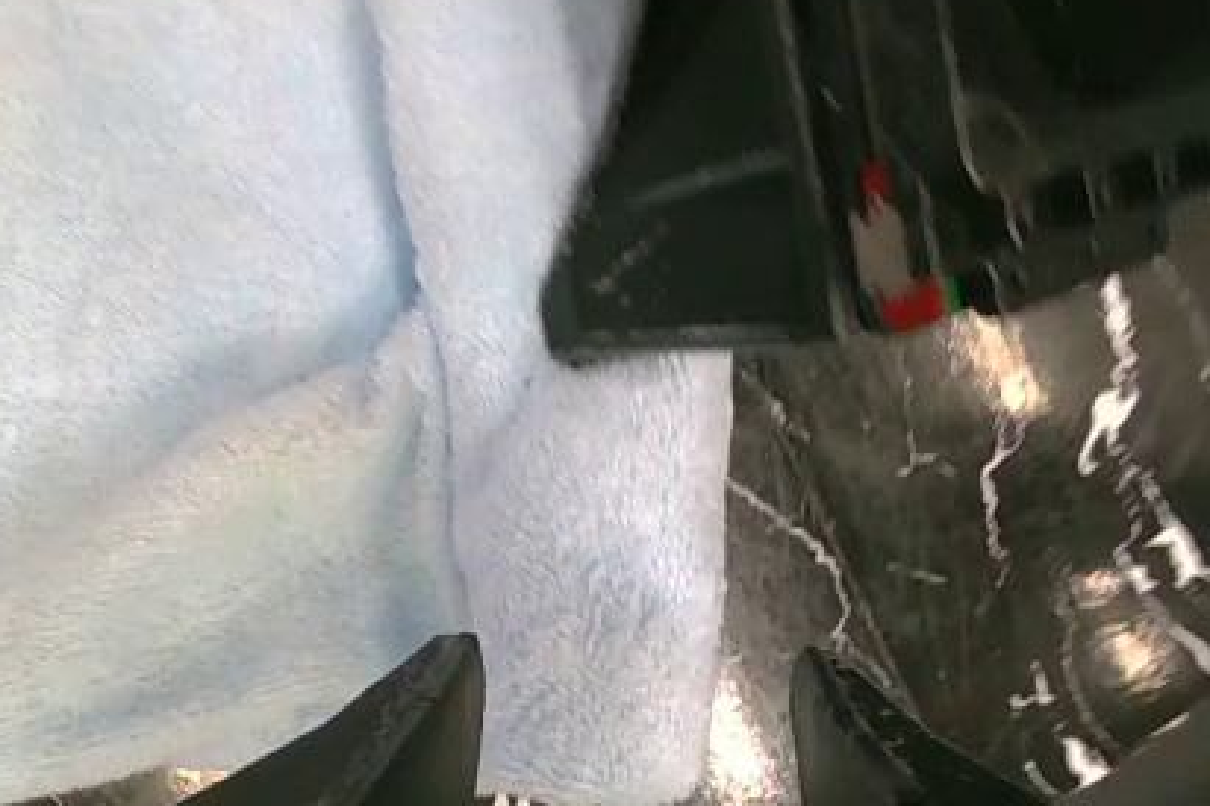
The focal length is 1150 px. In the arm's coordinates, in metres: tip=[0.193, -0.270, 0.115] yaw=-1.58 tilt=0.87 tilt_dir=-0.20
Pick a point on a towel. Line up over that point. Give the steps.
Towel: pixel (172, 172)
Going straight down, the gripper lands at: (563, 631)
Offset right in the image ≈ -0.075 m
Offset up in the image ≈ 0.091 m
Image right, in the arm's axes = (cos(yaw), sin(yaw)) = (cos(-1.58), sin(-1.58)) = (-0.009, -1.000)
Image up, in the arm's axes = (-sin(yaw), cos(yaw)) = (1.000, -0.009)
Move = offset right × image right + offset up × image up = -0.075 × (-0.009, -1.000) + 0.091 × (1.000, -0.009) = (0.092, 0.074) m
Target = tip + move = (0.193, -0.270) + (0.092, 0.074) = (0.285, -0.196) m
Length of the move = √(0.092² + 0.074²) = 0.118 m
Already lined up (within 0.02 m)? 0.118 ≥ 0.02, so no
